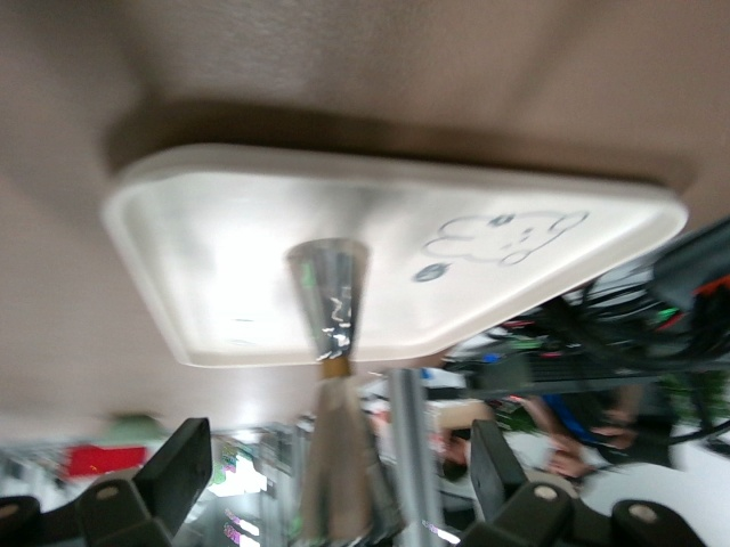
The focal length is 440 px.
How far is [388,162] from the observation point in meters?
0.14

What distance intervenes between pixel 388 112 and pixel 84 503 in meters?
0.12

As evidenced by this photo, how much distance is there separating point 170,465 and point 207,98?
0.324 feet

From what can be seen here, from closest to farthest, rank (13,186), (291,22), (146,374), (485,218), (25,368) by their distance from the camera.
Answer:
(291,22) < (13,186) < (485,218) < (25,368) < (146,374)

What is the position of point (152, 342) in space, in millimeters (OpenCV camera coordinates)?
(-167, 50, 340)

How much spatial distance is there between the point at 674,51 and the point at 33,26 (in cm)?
14.6

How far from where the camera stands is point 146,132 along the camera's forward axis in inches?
4.74

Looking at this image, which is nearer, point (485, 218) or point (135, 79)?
point (135, 79)

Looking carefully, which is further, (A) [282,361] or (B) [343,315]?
(A) [282,361]

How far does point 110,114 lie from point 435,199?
0.351 ft

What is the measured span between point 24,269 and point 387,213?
0.537ft

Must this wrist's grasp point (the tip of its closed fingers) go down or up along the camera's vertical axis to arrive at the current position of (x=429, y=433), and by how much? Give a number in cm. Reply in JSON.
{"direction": "down", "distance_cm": 12.5}

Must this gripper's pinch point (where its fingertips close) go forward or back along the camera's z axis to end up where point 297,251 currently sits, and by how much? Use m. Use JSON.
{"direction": "forward", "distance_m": 0.035}

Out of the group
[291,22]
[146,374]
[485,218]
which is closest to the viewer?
[291,22]

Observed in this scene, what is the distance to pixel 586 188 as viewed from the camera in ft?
0.53

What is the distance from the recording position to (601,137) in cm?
14.2

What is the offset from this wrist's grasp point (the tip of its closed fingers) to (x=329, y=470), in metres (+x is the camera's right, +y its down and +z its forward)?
(-0.005, 0.012, 0.005)

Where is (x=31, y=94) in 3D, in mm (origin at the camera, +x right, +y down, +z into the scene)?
(-80, -44, 104)

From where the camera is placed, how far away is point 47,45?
3.63 inches

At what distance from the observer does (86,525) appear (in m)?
0.09

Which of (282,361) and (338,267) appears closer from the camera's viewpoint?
(338,267)

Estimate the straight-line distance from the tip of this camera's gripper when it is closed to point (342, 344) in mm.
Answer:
47

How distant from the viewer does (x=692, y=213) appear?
0.676 feet

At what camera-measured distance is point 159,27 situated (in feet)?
0.30

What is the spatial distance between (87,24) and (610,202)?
0.567 ft

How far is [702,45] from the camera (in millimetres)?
109

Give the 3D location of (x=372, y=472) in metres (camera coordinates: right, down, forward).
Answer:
(0.001, 0.076, 0.172)
